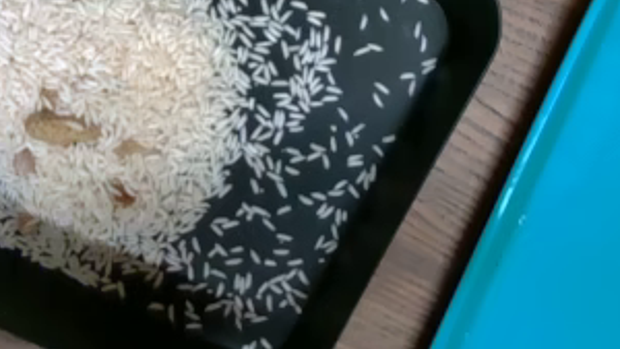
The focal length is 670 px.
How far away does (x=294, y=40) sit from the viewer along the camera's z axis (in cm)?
26.4

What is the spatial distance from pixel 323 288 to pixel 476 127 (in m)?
0.091

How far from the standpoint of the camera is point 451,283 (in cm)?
28.3

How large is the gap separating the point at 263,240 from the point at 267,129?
0.045 metres

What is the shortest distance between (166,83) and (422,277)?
130mm

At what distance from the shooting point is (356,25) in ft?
0.863

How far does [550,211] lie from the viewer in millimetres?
275

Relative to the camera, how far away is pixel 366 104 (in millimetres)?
268

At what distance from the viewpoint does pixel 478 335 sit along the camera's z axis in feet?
0.932

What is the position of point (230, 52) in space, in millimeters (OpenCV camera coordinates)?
(-30, -47, 264)

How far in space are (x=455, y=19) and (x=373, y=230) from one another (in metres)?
0.090

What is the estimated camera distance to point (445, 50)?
0.263 metres

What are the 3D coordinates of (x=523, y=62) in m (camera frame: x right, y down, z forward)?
(0.089, -0.046, 0.268)

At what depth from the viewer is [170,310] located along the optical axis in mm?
281

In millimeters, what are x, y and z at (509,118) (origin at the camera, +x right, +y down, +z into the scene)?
(83, -23, 272)

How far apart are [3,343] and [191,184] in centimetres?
9.8

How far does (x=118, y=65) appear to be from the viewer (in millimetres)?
264

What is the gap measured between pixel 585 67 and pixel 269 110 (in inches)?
5.12
